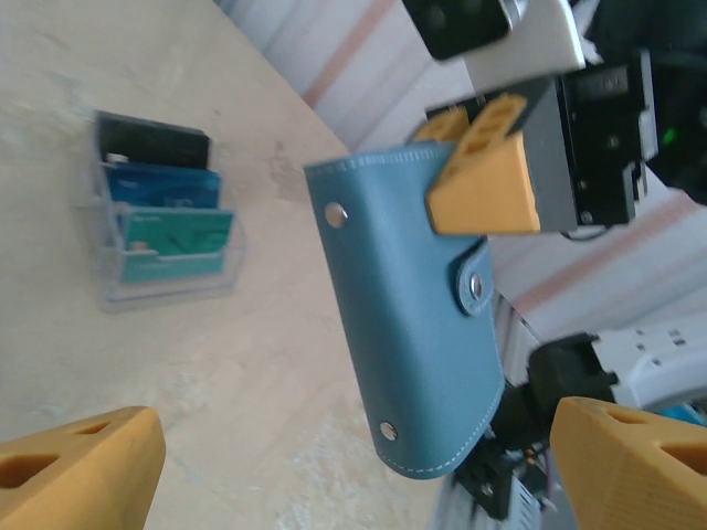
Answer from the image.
If the teal credit card near (x=172, y=243) got shoved away from the silver snap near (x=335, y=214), would it move to the right from the camera's view?
Answer: no
Would you be wrong to say the teal credit card near (x=172, y=243) is in neither the centre nor the left of the picture?
Answer: yes
In a camera frame with z pointing forward, is the z-offset from the silver snap to the teal credit card near (x=172, y=243) negative or positive?
Answer: positive
Is the claim 'the silver snap is nearer the camera than the teal credit card near (x=172, y=243)' false?
Answer: no
